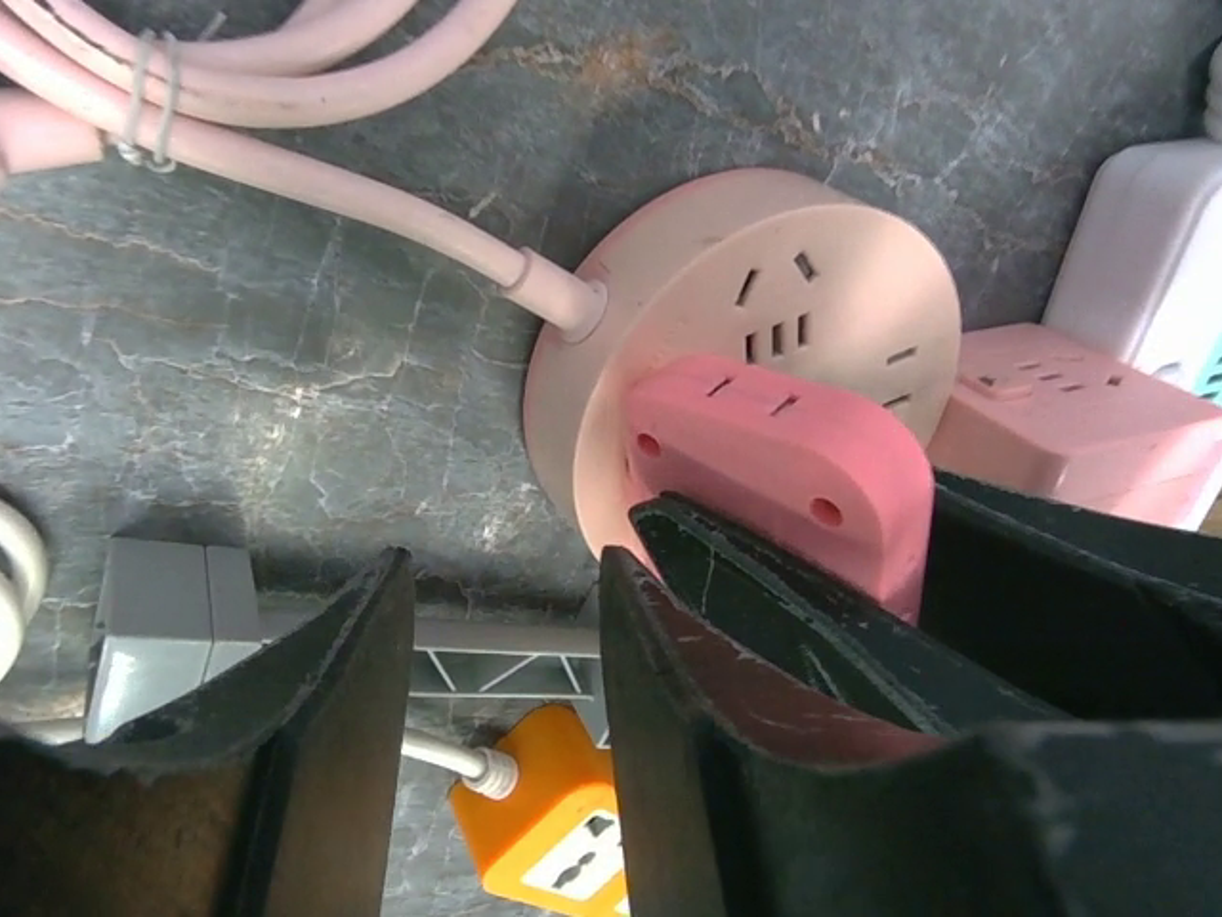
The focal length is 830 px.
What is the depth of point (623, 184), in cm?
17.3
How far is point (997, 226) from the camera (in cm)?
21.6
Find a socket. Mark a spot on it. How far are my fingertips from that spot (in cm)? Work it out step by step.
Where the fingertips would meet: pixel (502, 565), depth ~ 14.9 cm
Socket: pixel (766, 276), depth ~ 16.3 cm
Ahead = object depth - fingertip depth = 16.3 - 14.9 = 1.4 cm
Right of the fingertips ~ 5.2 cm
Down from the fingertips ~ -5.5 cm
Total distance = sqrt(ahead**2 + right**2 + down**2) = sqrt(1.4**2 + 5.2**2 + (-5.5)**2) = 7.7 cm
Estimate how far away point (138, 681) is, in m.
0.156
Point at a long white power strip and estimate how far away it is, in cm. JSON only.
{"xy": [1182, 281], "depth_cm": 20.6}
